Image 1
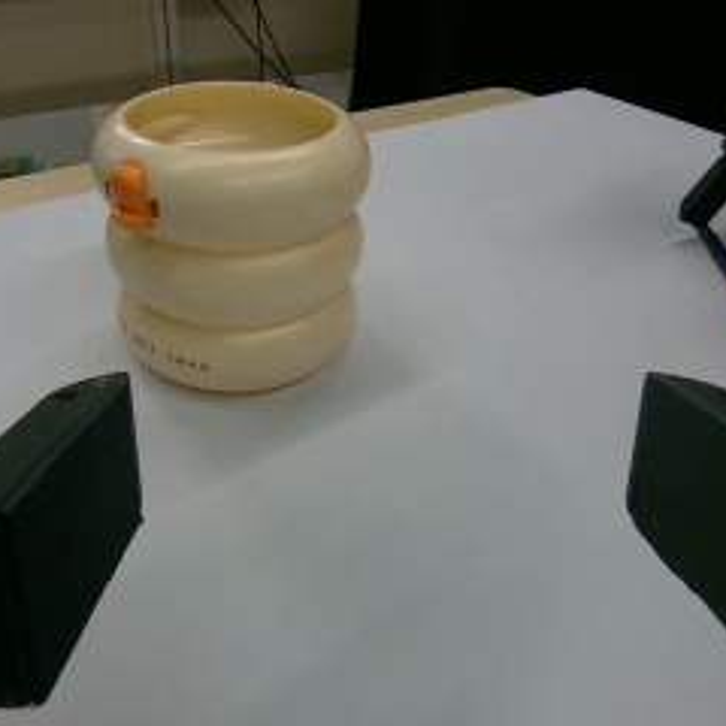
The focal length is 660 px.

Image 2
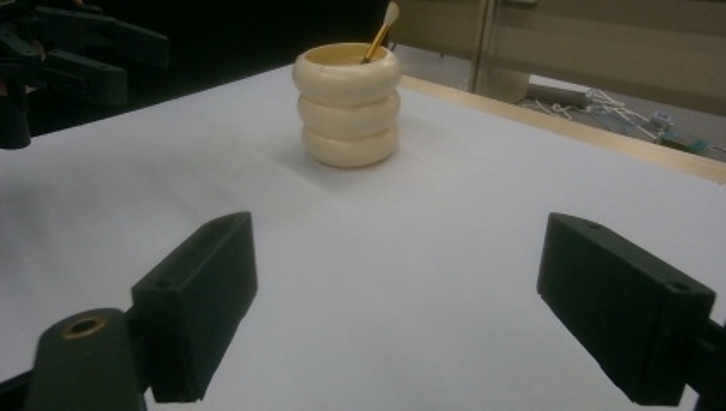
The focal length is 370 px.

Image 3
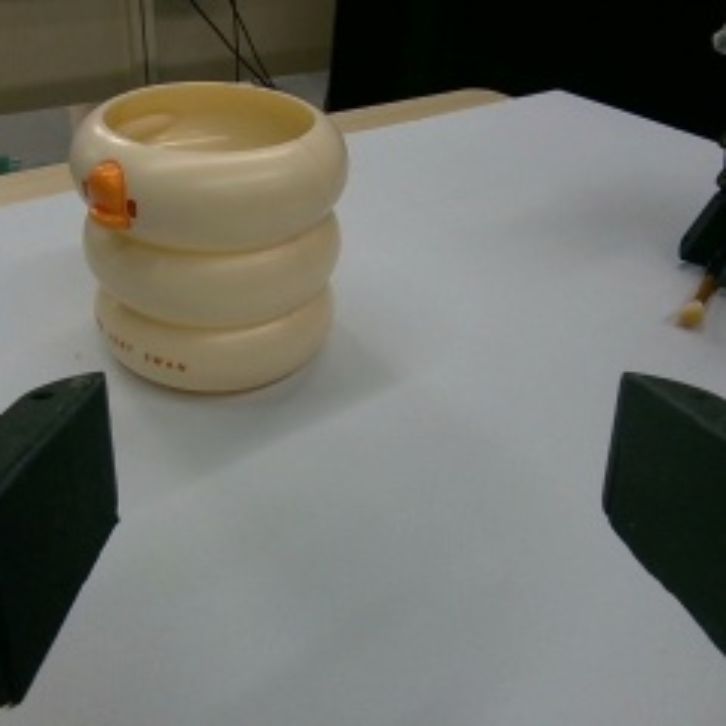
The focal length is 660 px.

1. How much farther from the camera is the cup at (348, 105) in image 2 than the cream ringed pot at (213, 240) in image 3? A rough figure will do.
110 millimeters
